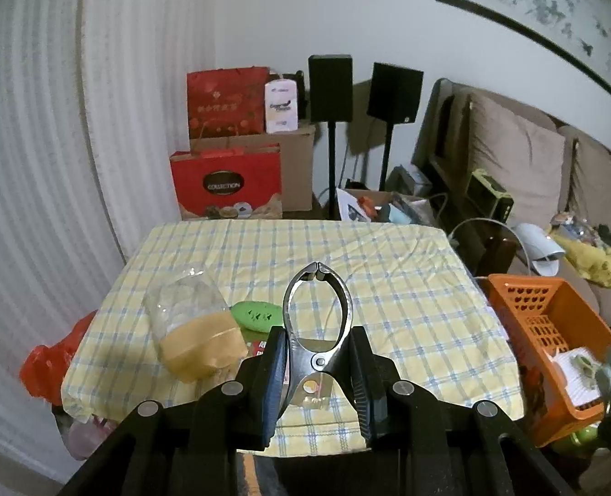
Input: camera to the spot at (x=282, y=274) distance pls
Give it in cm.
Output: 41.6 centimetres.
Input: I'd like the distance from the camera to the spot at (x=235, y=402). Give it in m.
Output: 0.071 metres.
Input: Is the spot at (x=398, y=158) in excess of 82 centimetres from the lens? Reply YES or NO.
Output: YES.
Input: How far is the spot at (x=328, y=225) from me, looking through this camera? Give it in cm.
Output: 52.4 centimetres.
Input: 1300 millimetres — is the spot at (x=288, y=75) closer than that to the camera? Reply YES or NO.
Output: YES.
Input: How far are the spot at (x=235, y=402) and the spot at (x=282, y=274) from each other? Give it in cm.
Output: 34.6 centimetres.
